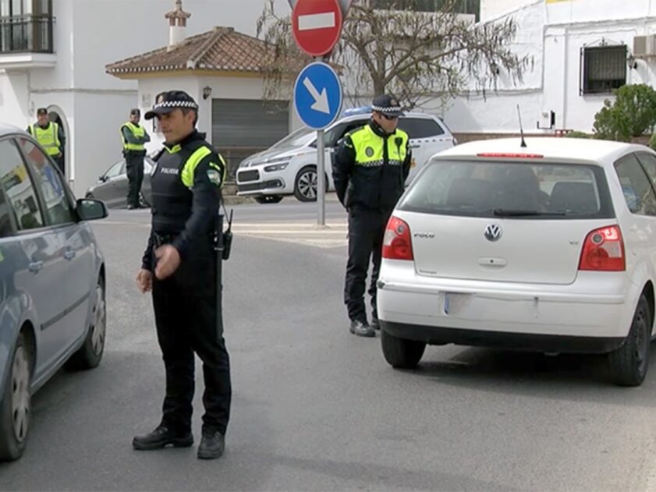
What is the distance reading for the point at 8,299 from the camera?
225 inches

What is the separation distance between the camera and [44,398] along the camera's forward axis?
741 cm

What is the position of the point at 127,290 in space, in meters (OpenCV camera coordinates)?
(-1.92, 0.43, 11.13)

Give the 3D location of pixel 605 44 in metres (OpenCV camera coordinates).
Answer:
(8.40, -6.09, 35.15)

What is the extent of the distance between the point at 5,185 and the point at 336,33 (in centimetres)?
761

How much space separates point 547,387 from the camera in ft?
25.3

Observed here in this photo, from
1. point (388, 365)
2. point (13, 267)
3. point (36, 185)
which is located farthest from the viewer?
point (388, 365)

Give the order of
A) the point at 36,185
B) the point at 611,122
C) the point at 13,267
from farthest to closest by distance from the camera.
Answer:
the point at 611,122, the point at 36,185, the point at 13,267

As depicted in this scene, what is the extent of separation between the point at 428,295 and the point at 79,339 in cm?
231

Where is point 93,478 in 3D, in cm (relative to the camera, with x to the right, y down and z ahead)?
(-115, 115, 573)

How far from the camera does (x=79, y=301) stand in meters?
7.42

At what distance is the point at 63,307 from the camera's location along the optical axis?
692 cm

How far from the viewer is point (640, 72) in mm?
34716

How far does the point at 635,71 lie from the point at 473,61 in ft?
16.7

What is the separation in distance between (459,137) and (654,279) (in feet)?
103

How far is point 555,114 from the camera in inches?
1433

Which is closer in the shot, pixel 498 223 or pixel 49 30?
pixel 498 223

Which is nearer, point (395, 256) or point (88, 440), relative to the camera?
point (88, 440)

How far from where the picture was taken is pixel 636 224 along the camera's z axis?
306 inches

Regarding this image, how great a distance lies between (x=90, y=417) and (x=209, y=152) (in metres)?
1.98

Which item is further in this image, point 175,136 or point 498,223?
point 498,223

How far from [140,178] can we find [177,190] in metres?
16.7

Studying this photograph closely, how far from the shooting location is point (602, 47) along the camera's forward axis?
35310 millimetres
